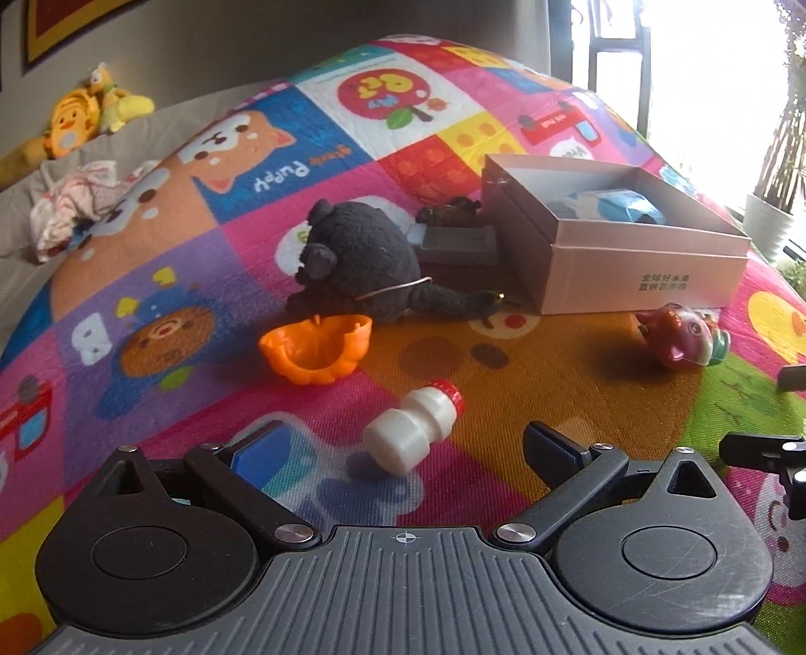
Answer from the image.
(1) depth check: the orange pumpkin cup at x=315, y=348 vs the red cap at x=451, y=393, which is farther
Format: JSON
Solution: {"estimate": "orange pumpkin cup"}
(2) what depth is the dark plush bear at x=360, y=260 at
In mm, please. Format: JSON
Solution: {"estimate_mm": 202}
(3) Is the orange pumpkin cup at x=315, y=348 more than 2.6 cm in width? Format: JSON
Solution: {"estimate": true}
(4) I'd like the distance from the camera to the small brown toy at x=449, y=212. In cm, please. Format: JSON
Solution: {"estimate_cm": 33.9}
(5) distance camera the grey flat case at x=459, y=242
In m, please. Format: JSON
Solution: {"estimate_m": 0.307}
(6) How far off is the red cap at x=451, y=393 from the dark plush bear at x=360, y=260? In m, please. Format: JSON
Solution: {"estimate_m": 0.088}
